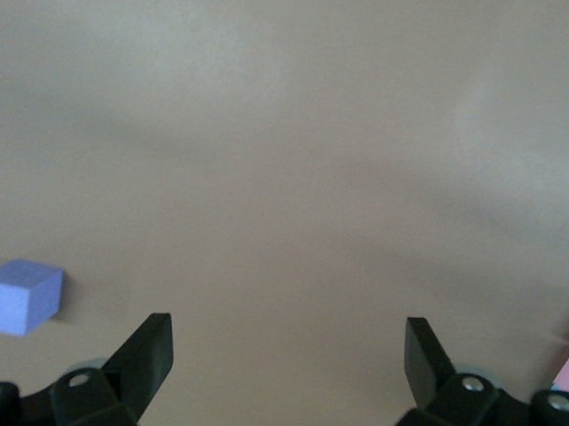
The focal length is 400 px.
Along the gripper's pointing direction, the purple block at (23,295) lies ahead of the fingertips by 27 centimeters.
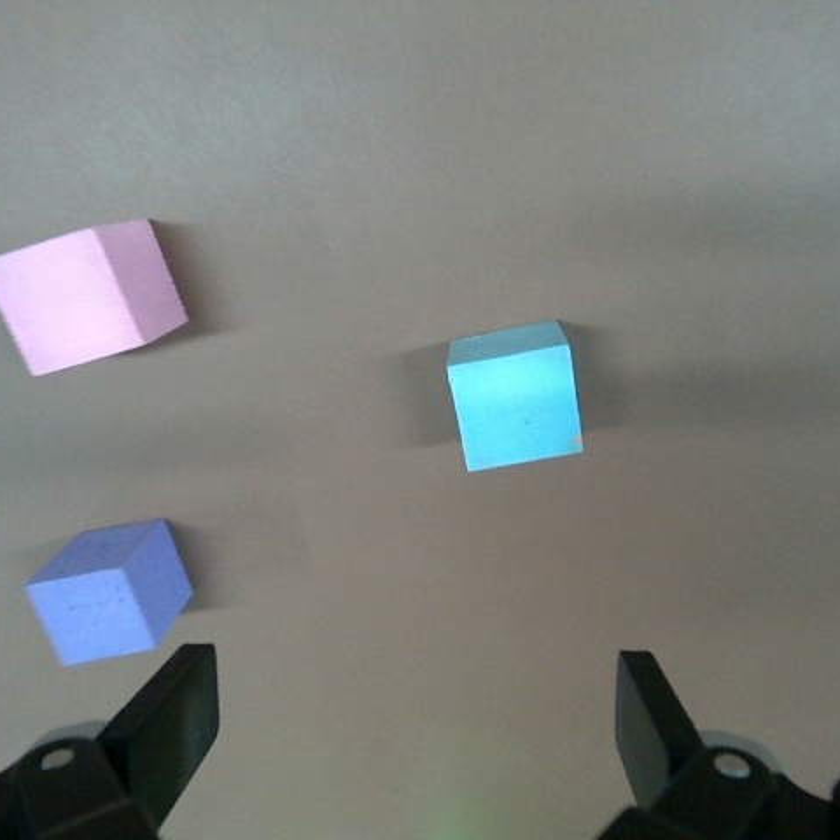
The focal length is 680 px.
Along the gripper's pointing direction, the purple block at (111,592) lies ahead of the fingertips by 22 centimeters.
